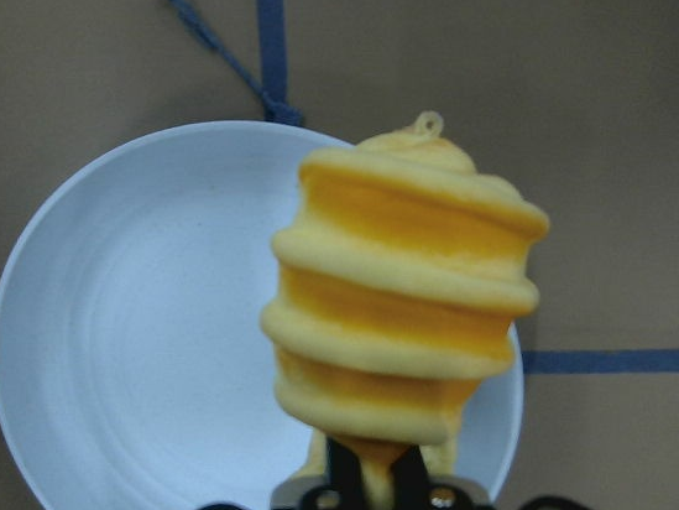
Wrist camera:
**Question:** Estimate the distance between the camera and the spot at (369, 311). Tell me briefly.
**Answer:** Roughly 4.9 inches.

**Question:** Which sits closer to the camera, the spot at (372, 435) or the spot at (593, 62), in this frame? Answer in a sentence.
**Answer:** That's the spot at (372, 435).

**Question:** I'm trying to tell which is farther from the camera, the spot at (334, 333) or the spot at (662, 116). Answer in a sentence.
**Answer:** The spot at (662, 116) is deeper.

